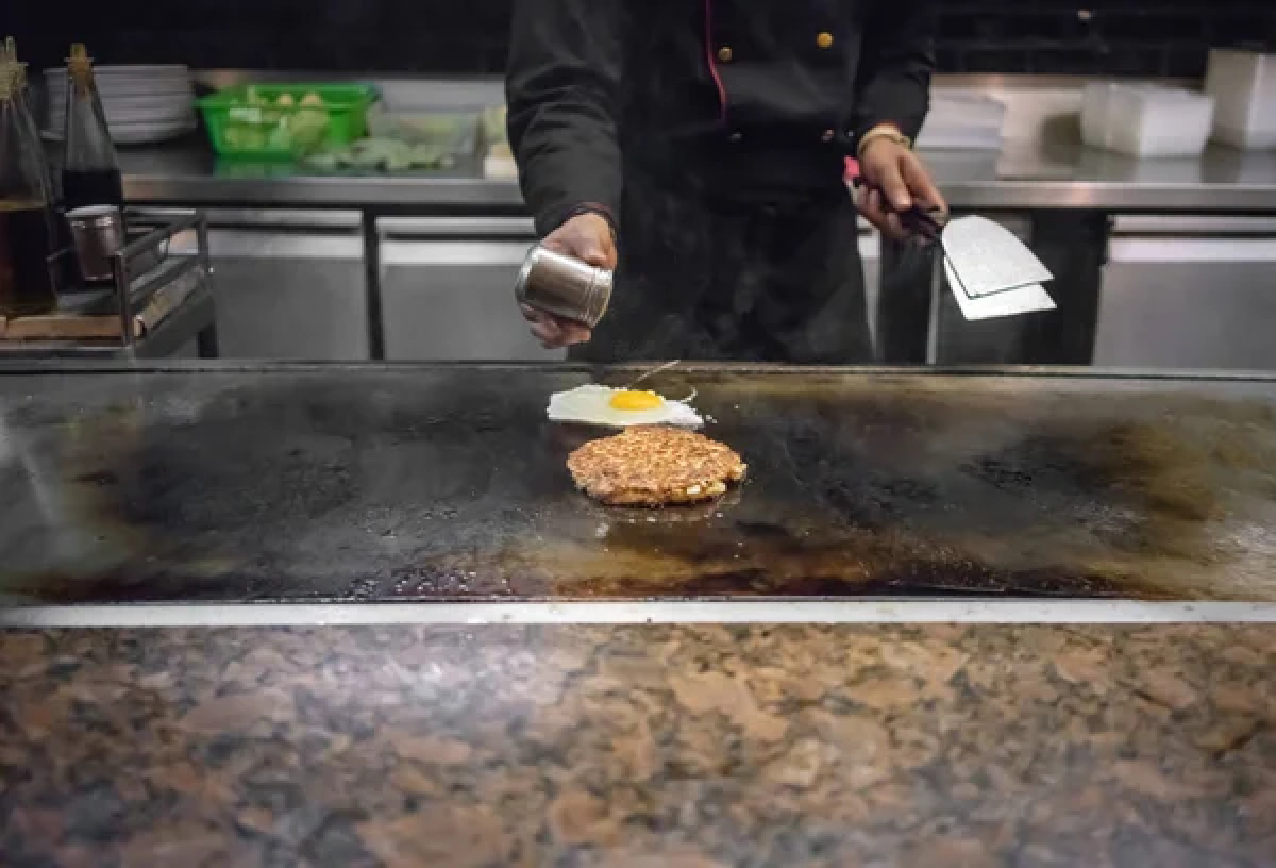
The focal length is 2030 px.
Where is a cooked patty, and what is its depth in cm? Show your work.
Position in the image: (656, 469)
Edge pixels: (568, 469), (743, 466)
Size in pixels = sqrt((743 - 568)^2 + (469 - 466)^2) = 175 px
True size ≈ 16.0 cm
Distance = focal length * true size / size in pixels = 2030 * 16.0 / 175 = 185.6 cm
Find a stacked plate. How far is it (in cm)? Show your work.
Position in the image: (132, 103)
Edge pixels: (49, 101), (194, 103)
Size in pixels = sqrt((194 - 49)^2 + (103 - 101)^2) = 145 px
True size ≈ 25.0 cm
Distance = focal length * true size / size in pixels = 2030 * 25.0 / 145 = 350.0 cm
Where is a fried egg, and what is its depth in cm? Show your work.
Position in the image: (619, 409)
Edge pixels: (549, 403), (698, 413)
Size in pixels = sqrt((698 - 549)^2 + (413 - 403)^2) = 149 px
True size ≈ 15.1 cm
Distance = focal length * true size / size in pixels = 2030 * 15.1 / 149 = 205.7 cm
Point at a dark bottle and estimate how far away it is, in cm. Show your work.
Position in the image: (88, 141)
Edge pixels: (77, 43), (94, 203)
Size in pixels = sqrt((94 - 77)^2 + (203 - 43)^2) = 161 px
True size ≈ 20.5 cm
Distance = focal length * true size / size in pixels = 2030 * 20.5 / 161 = 258.5 cm
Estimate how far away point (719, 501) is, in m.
1.844
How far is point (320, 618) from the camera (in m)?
1.577
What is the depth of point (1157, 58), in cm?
375.6
